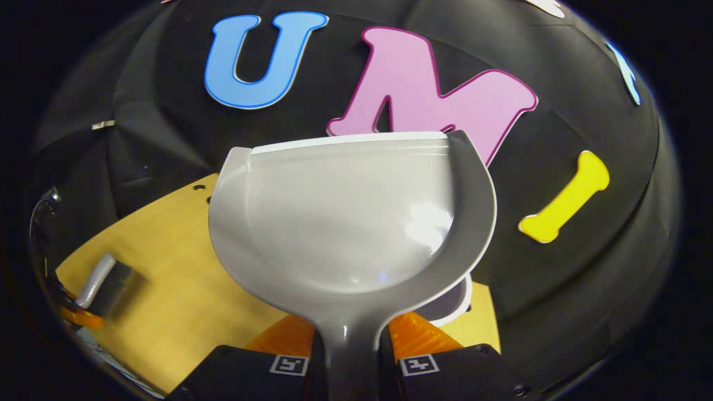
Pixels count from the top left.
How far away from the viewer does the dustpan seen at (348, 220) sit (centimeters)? Approximately 15.8 cm
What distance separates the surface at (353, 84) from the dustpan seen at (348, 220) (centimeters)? Approximately 36.5 cm
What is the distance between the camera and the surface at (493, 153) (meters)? Approximately 0.388 m
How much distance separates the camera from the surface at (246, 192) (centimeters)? Approximately 16.4 cm
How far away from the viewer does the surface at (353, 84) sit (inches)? Approximately 15.3 in
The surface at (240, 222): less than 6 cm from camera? No
